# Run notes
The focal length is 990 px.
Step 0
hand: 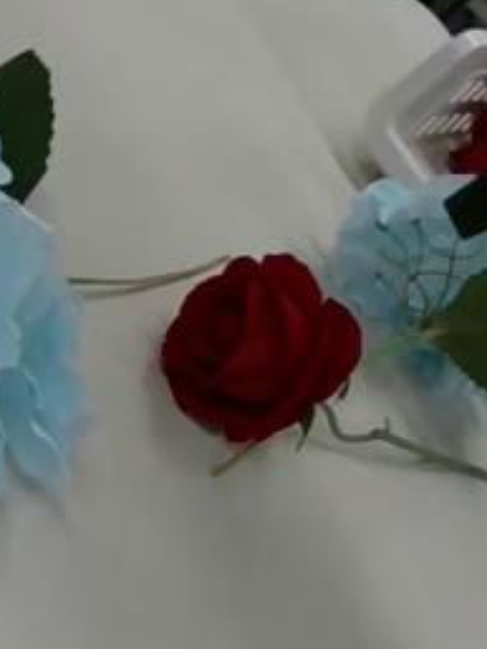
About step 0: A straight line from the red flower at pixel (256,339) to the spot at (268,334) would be 0.8 centimeters long.
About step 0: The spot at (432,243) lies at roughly 59.2 centimeters from the camera.
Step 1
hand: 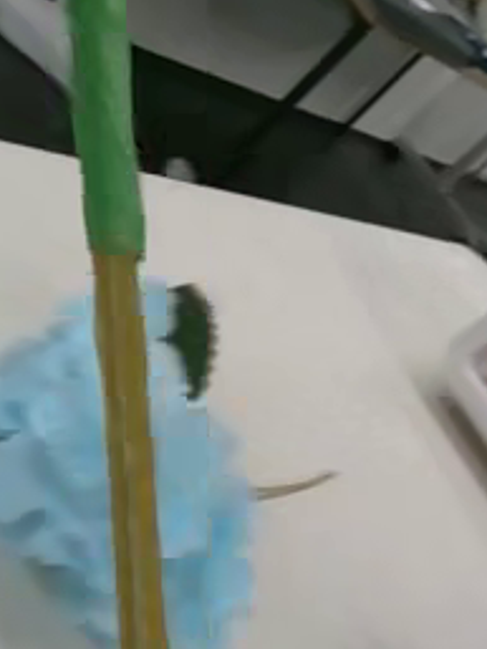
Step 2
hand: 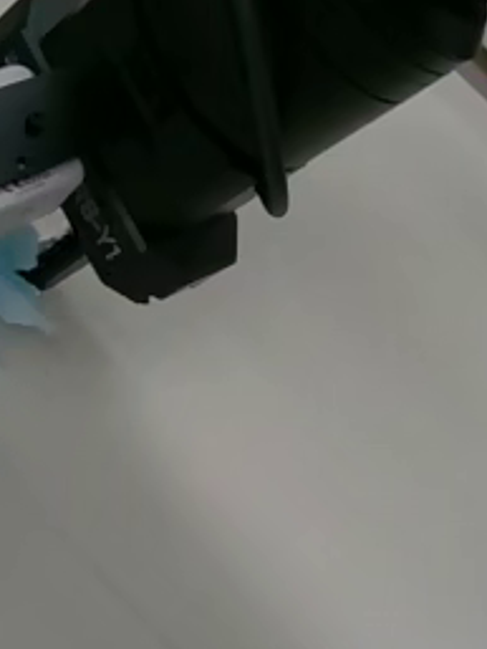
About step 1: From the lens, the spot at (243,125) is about 309.6 centimeters away.
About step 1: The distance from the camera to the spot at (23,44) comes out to 235.9 centimeters.
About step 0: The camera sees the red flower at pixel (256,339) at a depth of 44.5 centimeters.
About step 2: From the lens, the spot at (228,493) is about 41.8 centimeters away.
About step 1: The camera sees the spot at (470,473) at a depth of 78.4 centimeters.
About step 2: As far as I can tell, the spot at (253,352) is 46.5 centimeters from the camera.
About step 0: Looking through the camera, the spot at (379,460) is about 56.7 centimeters away.
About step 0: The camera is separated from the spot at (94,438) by 42.6 centimeters.
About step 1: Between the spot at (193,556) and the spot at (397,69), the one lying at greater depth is the spot at (397,69).
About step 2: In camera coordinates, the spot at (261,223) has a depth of 51.3 centimeters.
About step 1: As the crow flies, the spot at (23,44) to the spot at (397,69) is 170.7 centimeters.
